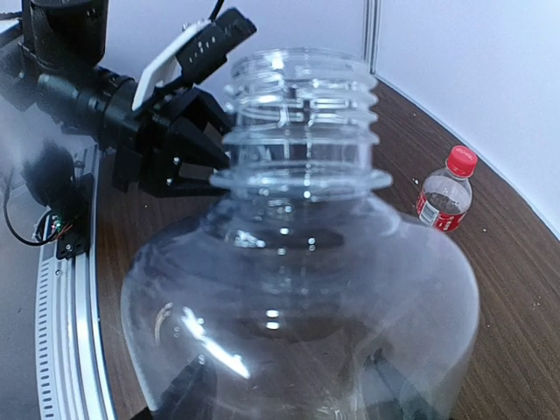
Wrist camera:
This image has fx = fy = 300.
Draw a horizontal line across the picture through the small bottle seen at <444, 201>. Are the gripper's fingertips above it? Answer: No.
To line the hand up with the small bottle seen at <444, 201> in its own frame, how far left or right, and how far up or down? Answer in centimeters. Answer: In the gripper frame, pointing the fingers straight at the small bottle seen at <444, 201> calls for a shift of 17.1 cm to the right and 2.3 cm down.
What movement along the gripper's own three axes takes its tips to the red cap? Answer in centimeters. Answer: To get to the red cap: 17.3 cm to the right, 2.7 cm up and 19.2 cm forward.
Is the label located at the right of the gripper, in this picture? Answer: Yes
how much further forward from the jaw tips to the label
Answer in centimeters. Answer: 21.6 cm along the approach axis.
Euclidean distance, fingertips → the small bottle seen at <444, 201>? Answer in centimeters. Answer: The fingertips are 27.0 cm from the small bottle seen at <444, 201>.
